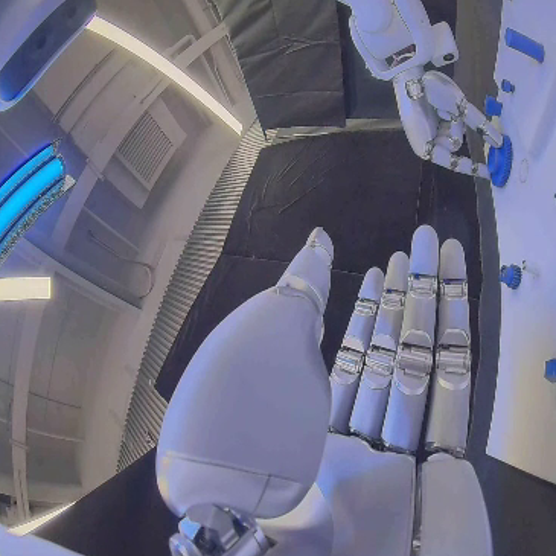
measured distance the surface at (203, 246) to the surface at (197, 212): 1.3 ft
distance the surface at (154, 230) to the surface at (255, 250): 4.4 ft
proximity winner the surface at (203, 259) vs the surface at (255, 250): The surface at (255, 250)
straight-line distance the surface at (203, 259) to the surface at (214, 171): 2.7 ft
